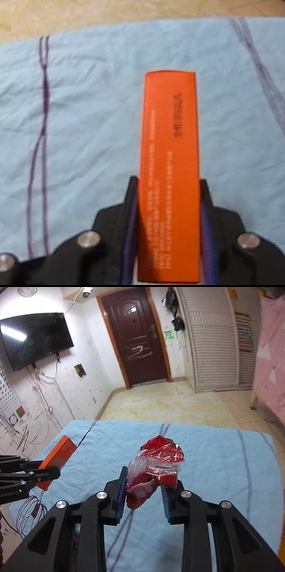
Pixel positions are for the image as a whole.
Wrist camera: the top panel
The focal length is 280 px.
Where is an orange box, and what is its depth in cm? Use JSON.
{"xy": [170, 154], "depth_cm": 10.9}
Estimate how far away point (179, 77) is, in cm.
12.4
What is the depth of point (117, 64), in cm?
24.7
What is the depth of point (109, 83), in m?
0.236
